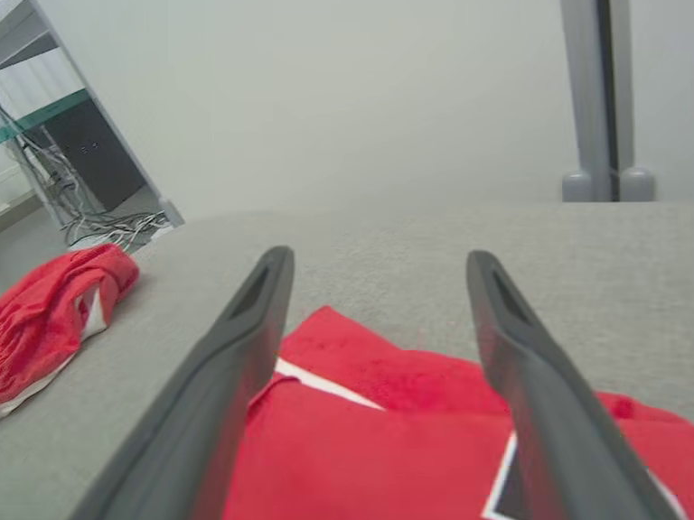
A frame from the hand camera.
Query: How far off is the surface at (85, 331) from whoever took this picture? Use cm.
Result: 39 cm
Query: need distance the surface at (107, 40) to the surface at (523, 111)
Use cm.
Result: 83 cm
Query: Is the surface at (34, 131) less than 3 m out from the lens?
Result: Yep
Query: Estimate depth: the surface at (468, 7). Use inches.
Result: 20 in
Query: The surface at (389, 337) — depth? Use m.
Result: 0.26 m
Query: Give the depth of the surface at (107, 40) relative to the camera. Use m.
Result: 0.89 m
